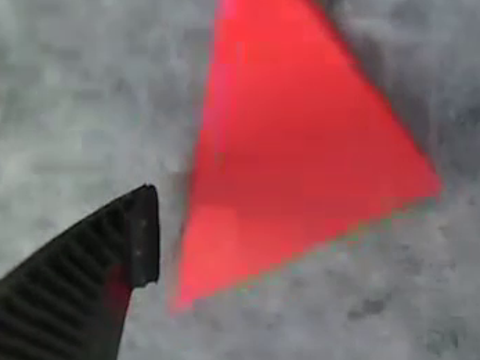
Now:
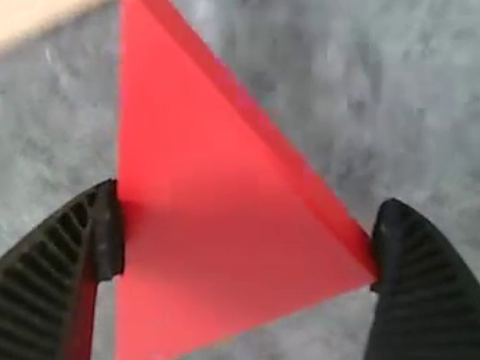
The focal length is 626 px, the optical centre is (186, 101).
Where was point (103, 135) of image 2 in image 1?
[131, 17]
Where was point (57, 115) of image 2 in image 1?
[71, 4]
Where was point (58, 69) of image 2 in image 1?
out of view
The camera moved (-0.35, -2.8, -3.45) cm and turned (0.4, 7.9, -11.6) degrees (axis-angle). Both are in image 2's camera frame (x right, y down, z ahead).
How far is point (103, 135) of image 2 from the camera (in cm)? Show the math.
Same point in image 1: (131, 17)
Lens distortion: small
Corrected for the turn = (131, 17) rotated by (-0.4, -7.9, 11.6) degrees = (61, 1)
Shift in y = 1 - 135 = -134 px
Pixels from centre = 1 - 101 = -100 px
Depth = (focal length * move down - pixels from centre * move ahead) / shift = (626 * (-2.8) - (-100) * (-3.45)) / (-134) = (-1752.8 - 345) / (-134) = -2097.8 / (-134) = 15.7 cm
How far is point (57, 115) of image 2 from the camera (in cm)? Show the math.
Same point in image 1: (71, 4)
Lens distortion: small
Corrected for the turn = (71, 4) rotated by (-0.4, -7.9, 11.6) degrees = (2, -25)
Shift in y = -25 - 115 = -140 px
Pixels from centre = -25 - 101 = -126 px
Depth = (focal length * move down - pixels from centre * move ahead) / shift = (626 * (-2.8) - (-126) * (-3.45)) / (-140) = (-1752.8 - 434.7) / (-140) = -2187.5 / (-140) = 15.6 cm
